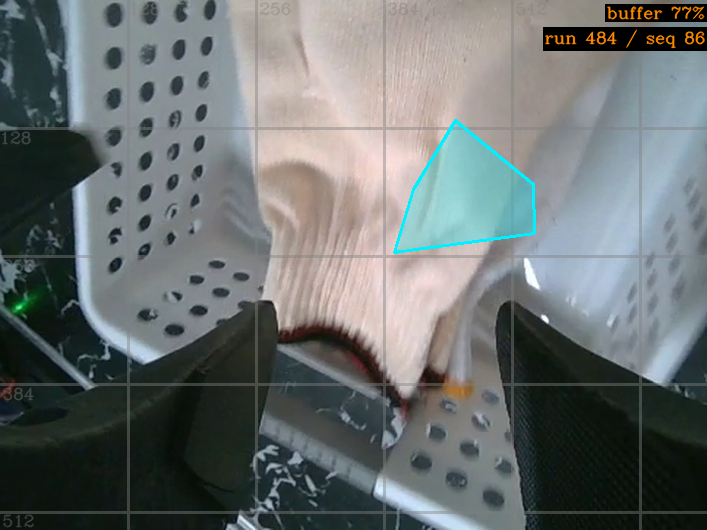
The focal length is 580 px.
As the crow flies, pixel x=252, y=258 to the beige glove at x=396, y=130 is 13.6 centimeters.
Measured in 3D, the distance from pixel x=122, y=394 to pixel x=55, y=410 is 0.9 centimeters.
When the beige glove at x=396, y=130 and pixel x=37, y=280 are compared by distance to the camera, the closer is the beige glove at x=396, y=130.
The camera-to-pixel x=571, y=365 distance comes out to 9.5 centimeters.
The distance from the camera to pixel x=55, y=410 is 8.0 centimeters.
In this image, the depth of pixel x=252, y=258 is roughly 29.9 centimeters.
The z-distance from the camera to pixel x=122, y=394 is 8.6 centimeters.
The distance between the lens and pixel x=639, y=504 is 6.2 centimeters.
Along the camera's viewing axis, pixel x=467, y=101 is 16.7 centimeters out.
